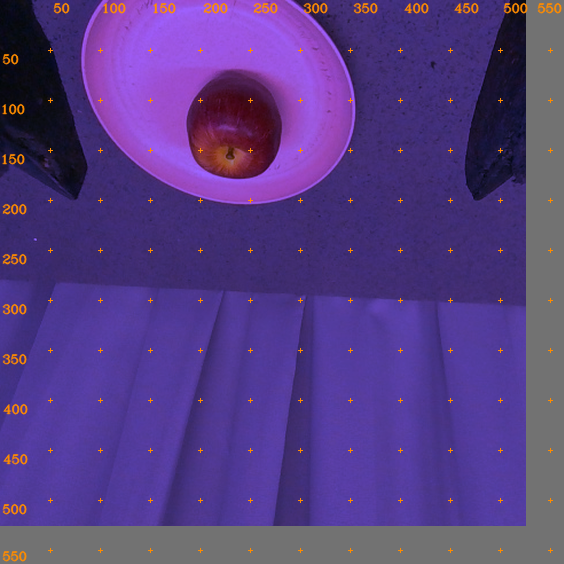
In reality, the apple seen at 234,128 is 2.9 in wide.
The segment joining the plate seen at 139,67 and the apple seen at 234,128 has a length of 4.4 in.
